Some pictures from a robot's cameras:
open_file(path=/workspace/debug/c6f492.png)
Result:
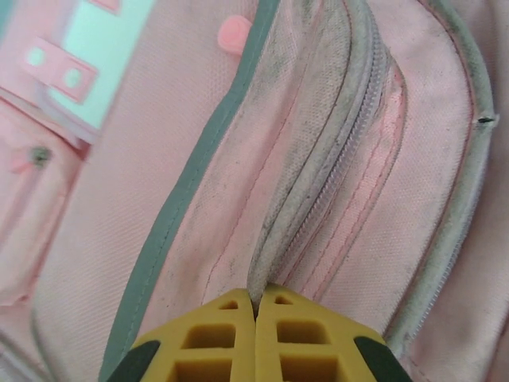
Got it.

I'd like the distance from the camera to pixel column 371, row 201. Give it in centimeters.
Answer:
11.3
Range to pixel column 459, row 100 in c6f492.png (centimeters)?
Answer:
11.8
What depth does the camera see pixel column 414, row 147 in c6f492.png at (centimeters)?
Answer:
11.5
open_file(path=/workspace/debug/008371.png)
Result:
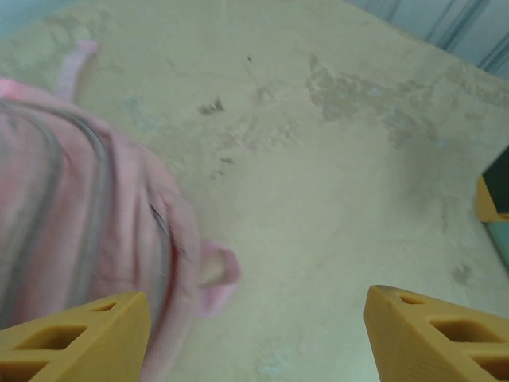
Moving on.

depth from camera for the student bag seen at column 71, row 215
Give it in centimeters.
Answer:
19.9
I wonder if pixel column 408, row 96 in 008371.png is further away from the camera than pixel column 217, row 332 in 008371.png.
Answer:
Yep.
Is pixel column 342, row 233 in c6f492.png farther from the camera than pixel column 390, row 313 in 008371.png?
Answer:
Yep.
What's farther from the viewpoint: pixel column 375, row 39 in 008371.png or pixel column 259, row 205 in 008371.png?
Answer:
pixel column 375, row 39 in 008371.png
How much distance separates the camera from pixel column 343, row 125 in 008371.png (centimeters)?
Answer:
36.8
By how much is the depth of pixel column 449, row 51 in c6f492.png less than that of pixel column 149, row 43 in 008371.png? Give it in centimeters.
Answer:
28.1
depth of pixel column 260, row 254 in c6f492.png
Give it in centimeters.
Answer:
8.9
